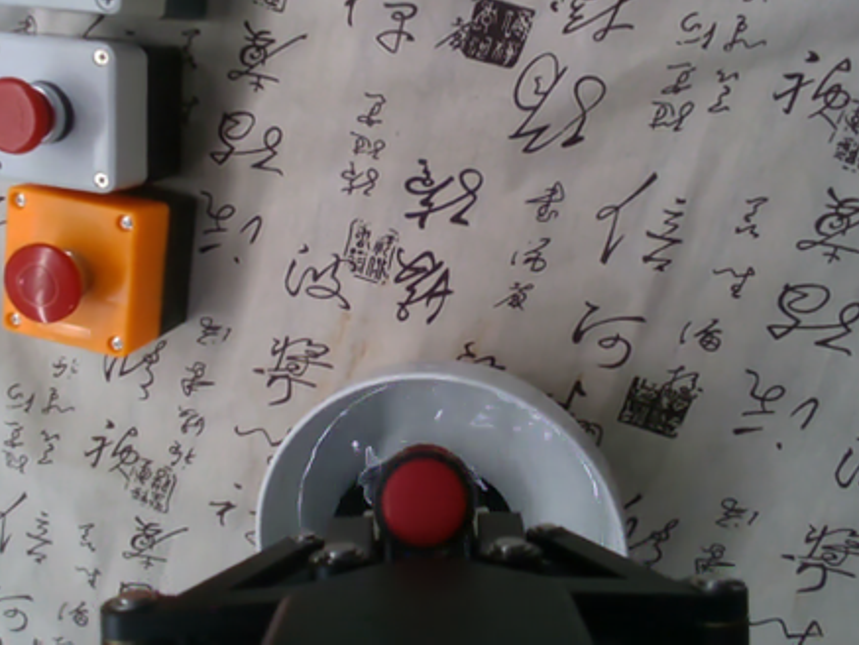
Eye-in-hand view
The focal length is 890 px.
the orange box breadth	9.4 cm
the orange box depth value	45.4 cm
